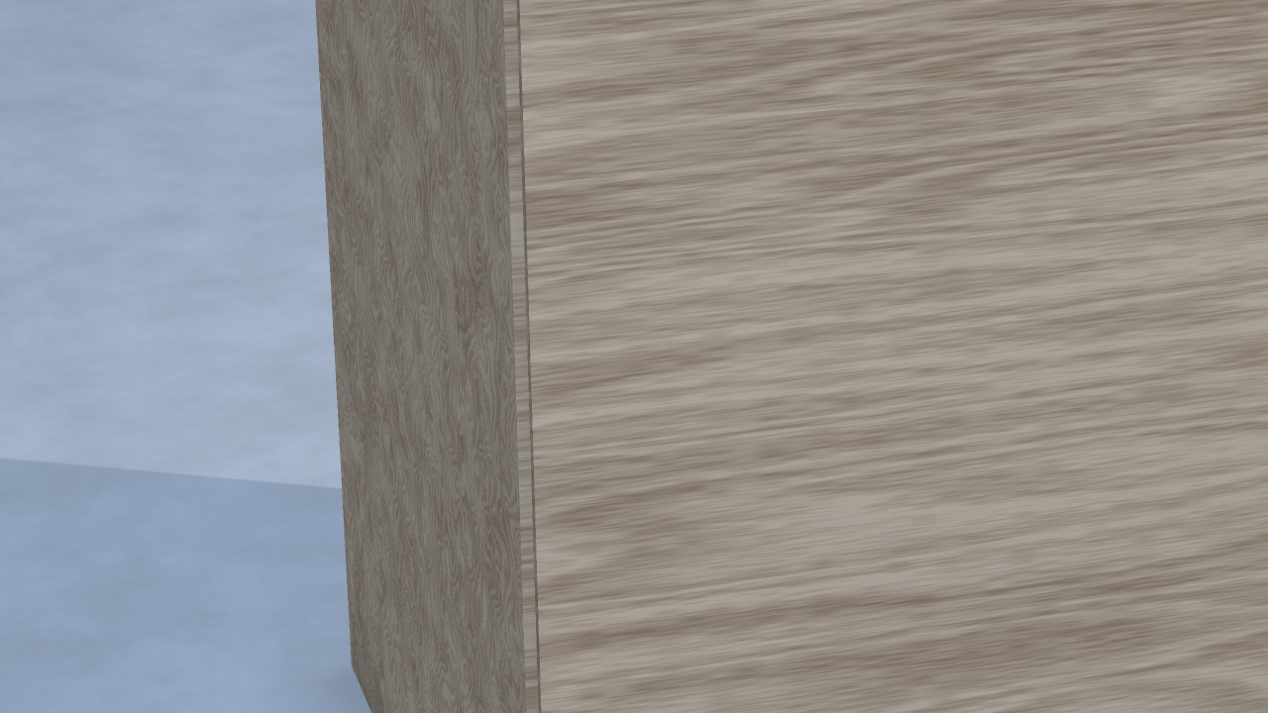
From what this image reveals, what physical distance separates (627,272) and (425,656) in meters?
0.252

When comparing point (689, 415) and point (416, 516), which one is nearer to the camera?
point (689, 415)

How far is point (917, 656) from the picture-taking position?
1.075 metres

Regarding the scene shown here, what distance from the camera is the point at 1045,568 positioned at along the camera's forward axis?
1075 mm

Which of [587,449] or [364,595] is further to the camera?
[364,595]

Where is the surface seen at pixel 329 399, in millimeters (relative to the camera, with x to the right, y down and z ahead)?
(-137, 19, 1604)

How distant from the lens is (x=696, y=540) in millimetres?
1039

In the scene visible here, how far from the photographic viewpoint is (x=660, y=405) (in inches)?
40.12

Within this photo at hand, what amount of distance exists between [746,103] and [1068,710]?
0.233m

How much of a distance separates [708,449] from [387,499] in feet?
0.793

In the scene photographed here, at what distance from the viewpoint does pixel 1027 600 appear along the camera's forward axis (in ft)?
3.537

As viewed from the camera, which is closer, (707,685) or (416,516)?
(707,685)

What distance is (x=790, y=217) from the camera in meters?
1.007

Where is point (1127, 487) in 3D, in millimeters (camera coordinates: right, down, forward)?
(149, 40, 1072)

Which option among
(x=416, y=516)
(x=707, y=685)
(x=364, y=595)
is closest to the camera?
(x=707, y=685)

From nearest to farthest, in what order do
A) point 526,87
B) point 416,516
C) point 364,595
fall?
point 526,87 < point 416,516 < point 364,595

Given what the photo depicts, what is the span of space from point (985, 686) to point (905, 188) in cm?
16.8

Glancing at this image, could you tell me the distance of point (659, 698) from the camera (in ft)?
3.466

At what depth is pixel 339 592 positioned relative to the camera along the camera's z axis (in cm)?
142.9

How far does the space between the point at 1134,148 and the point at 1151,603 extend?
0.150 meters

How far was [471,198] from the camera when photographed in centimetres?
103.8

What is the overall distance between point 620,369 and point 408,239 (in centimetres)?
15.5

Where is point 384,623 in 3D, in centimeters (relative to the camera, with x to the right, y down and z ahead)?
(-9.0, 9.6, 128.3)
